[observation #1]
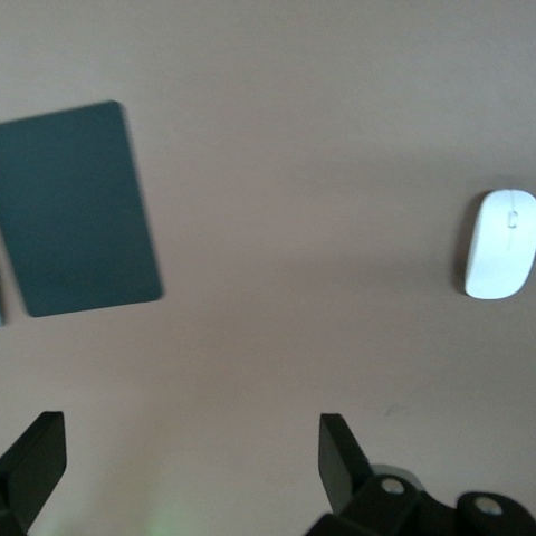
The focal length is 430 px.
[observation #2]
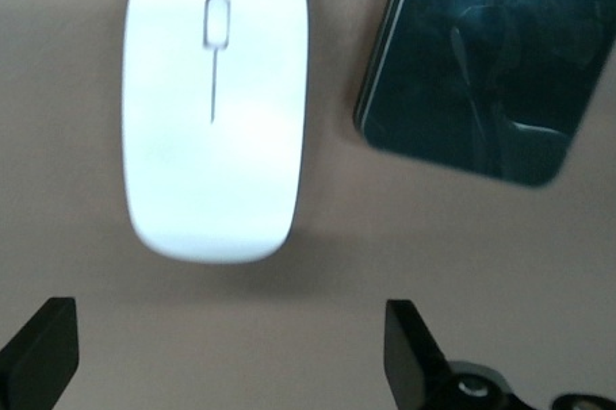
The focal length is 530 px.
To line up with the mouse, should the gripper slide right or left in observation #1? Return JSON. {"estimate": "right"}
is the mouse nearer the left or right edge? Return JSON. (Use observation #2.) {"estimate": "left"}
